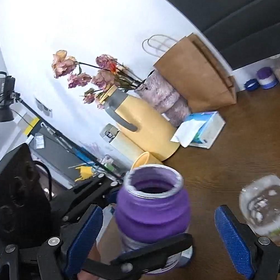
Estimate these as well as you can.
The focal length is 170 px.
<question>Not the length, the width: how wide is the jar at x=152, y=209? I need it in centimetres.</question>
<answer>5.1 centimetres</answer>
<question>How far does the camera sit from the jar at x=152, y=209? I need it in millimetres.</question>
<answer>The jar at x=152, y=209 sits about 98 millimetres away.</answer>
